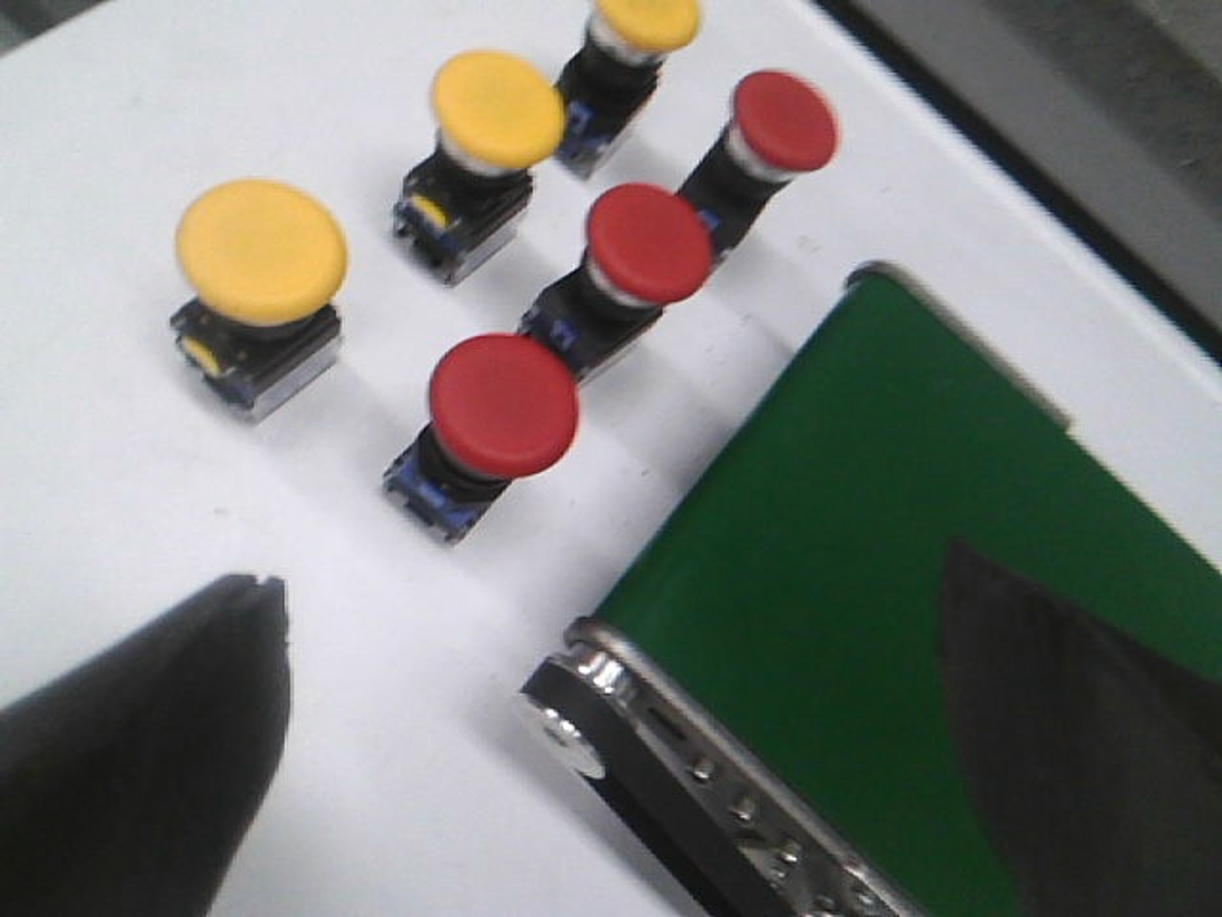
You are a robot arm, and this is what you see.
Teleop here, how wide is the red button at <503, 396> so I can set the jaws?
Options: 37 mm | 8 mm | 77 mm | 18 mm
37 mm

